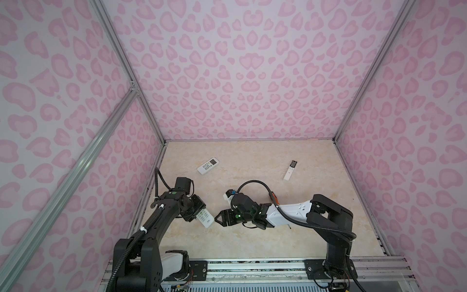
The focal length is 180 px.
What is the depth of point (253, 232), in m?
0.847
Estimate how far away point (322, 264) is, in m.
0.748
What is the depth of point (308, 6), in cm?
73.3
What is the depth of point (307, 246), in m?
0.815
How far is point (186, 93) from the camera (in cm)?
99.7
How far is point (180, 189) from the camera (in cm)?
69.1
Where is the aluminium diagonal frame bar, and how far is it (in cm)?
(56, 197), 53.2 cm
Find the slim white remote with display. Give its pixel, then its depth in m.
(291, 168), 1.060 m
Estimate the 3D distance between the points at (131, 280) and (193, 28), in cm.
90.6
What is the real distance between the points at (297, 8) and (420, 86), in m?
0.575
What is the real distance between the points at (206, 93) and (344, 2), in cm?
71.2
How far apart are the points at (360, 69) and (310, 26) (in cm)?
35.1
